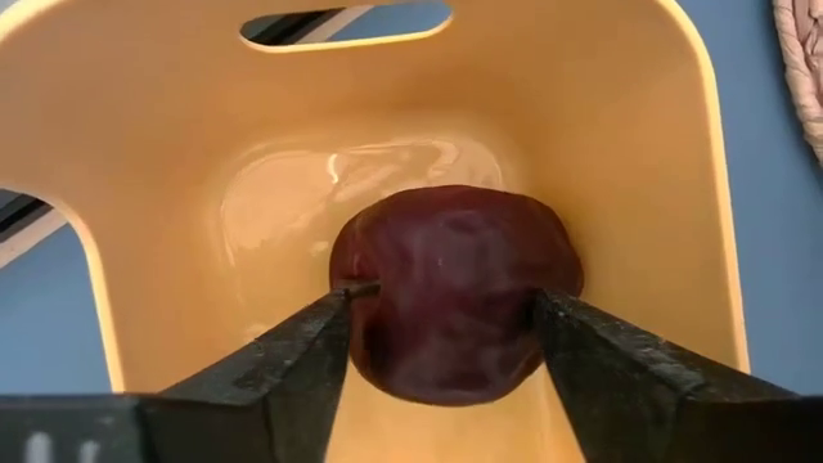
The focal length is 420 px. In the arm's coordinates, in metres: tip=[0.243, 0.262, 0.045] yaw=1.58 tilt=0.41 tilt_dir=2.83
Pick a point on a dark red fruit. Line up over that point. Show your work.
Dark red fruit: pixel (454, 284)
Going straight down, the gripper lands at: (453, 308)
Offset right in the picture ≈ -0.001 m
Offset up in the picture ≈ 0.007 m
Picture right, in the arm's axes = (cos(yaw), sin(yaw)) = (cos(1.58), sin(1.58)) = (-0.009, 1.000)
Picture up, in the arm's axes = (-sin(yaw), cos(yaw)) = (-1.000, -0.009)
Move = offset right × picture right + offset up × picture up = -0.001 × (-0.009, 1.000) + 0.007 × (-1.000, -0.009) = (-0.007, -0.001) m
Goal = tip + move = (0.243, 0.262) + (-0.007, -0.001) = (0.236, 0.261) m
Distance to move = √((-0.007)² + (-0.001)²) = 0.007 m
Lined up before the move (within 0.02 m)? 0.007 < 0.02, so yes
